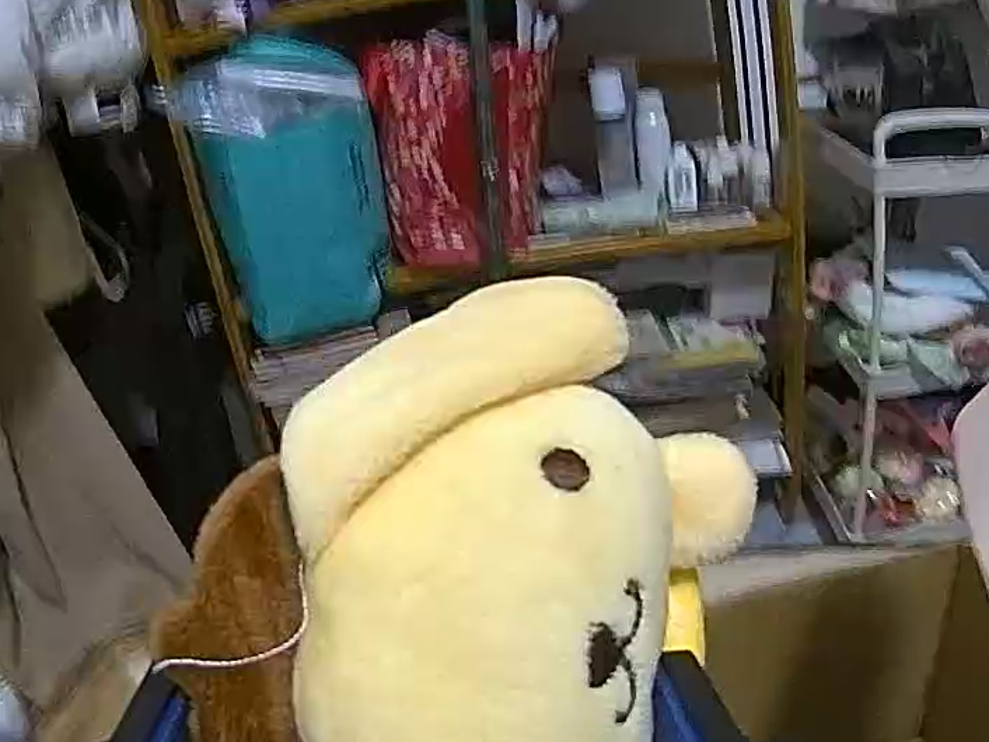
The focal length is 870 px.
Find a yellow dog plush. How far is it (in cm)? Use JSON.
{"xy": [478, 528], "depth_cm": 10.0}
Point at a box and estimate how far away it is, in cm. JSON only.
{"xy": [874, 668], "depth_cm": 30.9}
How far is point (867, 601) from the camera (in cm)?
29.6
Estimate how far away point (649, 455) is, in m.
0.112
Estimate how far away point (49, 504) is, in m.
0.967
